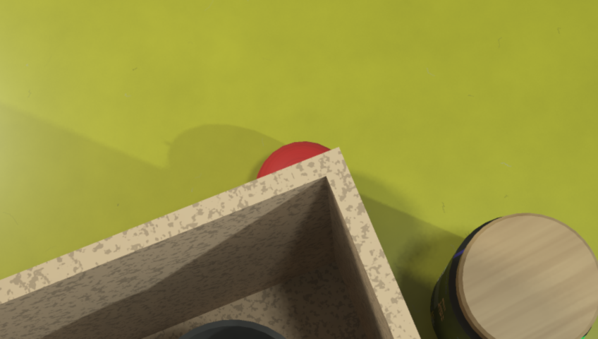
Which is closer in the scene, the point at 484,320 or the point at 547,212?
the point at 484,320

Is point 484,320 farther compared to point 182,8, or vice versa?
point 182,8

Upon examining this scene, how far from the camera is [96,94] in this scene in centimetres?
62.6

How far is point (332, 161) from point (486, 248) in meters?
0.117

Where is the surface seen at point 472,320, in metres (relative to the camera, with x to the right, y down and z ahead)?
(0.089, 0.078, 0.431)

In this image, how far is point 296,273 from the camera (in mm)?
564

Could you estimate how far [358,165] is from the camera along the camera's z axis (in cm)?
59.8

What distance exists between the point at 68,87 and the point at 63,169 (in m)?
0.065

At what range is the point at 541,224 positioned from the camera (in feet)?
1.445

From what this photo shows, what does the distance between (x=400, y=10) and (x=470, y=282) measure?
26.4 centimetres

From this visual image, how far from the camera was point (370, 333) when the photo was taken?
0.499 m

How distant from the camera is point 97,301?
1.388 ft

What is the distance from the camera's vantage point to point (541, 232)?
0.440 metres

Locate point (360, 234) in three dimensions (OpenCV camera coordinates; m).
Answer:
(0.027, 0.028, 0.360)

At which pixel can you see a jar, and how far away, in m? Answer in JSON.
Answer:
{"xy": [517, 282], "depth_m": 0.433}

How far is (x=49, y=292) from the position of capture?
37.4 centimetres

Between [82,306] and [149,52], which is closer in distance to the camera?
[82,306]

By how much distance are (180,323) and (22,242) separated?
0.430 feet
